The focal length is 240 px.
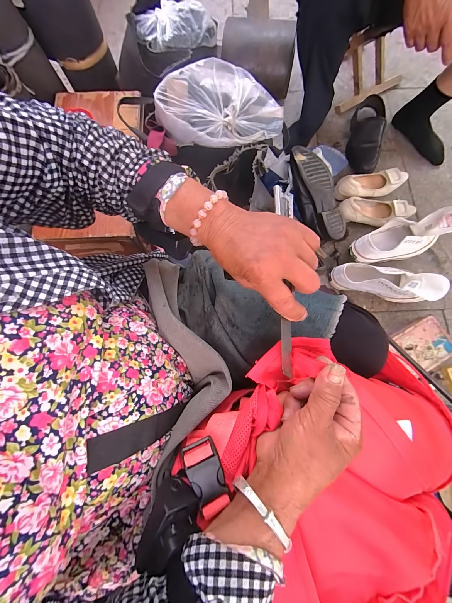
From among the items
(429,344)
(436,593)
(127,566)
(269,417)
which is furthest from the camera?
(429,344)

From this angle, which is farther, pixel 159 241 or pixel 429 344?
pixel 429 344

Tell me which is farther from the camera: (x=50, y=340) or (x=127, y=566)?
(x=127, y=566)

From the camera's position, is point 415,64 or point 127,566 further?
point 415,64

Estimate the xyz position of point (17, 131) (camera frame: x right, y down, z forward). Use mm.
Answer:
(-162, -133, 187)

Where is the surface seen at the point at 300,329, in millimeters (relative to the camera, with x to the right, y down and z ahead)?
(92, 33, 297)

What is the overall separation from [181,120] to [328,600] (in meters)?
0.790

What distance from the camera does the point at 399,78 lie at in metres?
0.816

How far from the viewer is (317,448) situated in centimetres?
19.2

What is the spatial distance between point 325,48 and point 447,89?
0.403m

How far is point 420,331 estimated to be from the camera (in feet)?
2.134

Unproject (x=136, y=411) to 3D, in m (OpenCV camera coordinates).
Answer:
(-0.081, 0.099, 0.230)

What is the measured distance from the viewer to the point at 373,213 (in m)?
0.753

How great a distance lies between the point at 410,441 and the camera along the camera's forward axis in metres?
0.252

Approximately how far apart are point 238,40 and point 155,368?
99.4cm

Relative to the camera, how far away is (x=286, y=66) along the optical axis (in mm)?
733

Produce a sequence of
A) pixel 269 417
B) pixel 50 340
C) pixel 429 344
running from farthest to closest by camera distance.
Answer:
pixel 429 344 → pixel 269 417 → pixel 50 340

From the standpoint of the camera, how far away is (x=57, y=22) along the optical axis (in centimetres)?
59.4

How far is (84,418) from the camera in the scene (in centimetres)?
19.7

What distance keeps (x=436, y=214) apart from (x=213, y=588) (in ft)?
2.837

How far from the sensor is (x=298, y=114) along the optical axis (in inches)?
33.08

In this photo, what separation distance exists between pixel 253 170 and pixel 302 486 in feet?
1.840

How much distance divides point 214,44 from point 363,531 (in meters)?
1.026
